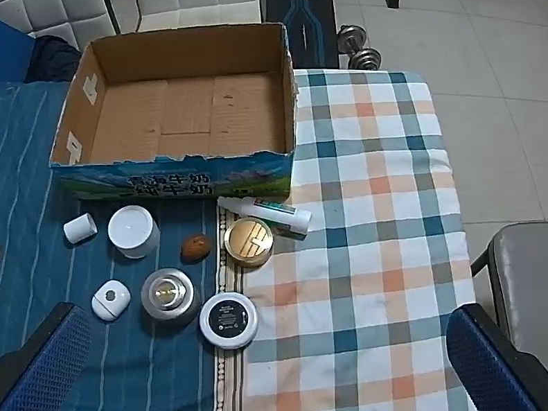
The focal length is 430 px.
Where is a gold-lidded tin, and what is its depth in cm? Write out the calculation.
Position in the image: (249, 242)
Edge pixels: (248, 218), (248, 268)
Size in pixels = 268 - 218 = 50 px
Physical size ≈ 6.6 cm
Distance = focal length · physical size / size in pixels = 430 · 6.6 / 50 = 56.8 cm
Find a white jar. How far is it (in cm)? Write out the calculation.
Position in the image: (132, 231)
Edge pixels: (120, 209), (146, 256)
Size in pixels = √((146 - 120)² + (256 - 209)²) = 54 px
Physical size ≈ 7.5 cm
Distance = focal length · physical size / size in pixels = 430 · 7.5 / 54 = 59.7 cm
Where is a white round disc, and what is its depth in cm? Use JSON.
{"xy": [229, 321], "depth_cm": 50.9}
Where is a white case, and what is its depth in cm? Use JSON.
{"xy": [111, 300], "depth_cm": 52.9}
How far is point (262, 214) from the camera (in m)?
0.578
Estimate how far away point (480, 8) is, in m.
1.957
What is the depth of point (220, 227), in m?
0.595
